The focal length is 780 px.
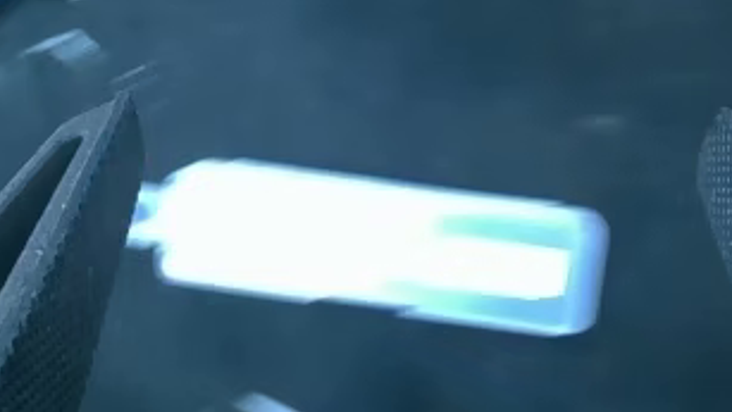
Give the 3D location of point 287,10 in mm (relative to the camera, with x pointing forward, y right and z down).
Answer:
(237, -24, -60)

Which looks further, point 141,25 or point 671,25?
point 141,25

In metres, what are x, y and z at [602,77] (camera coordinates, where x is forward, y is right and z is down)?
(0.223, 0.068, -0.037)

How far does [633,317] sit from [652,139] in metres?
0.053

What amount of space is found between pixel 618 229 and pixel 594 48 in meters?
0.053

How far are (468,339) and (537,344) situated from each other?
0.068 feet

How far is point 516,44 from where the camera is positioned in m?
0.226

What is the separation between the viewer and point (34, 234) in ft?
0.331

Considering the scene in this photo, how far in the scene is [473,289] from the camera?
23.2cm

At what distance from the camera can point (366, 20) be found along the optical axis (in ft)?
0.764

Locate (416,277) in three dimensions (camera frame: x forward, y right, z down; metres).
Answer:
(0.236, 0.015, 0.021)

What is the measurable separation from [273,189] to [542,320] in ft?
0.296

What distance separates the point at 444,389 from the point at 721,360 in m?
0.081

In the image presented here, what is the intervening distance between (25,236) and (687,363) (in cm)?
19.3

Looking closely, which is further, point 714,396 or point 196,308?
point 196,308

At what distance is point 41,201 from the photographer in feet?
0.349

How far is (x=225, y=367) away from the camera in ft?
0.835

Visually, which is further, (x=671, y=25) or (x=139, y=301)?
(x=139, y=301)

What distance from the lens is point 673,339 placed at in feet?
0.749

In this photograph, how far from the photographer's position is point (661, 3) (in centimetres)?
21.8

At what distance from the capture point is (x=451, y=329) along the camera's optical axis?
24.0cm
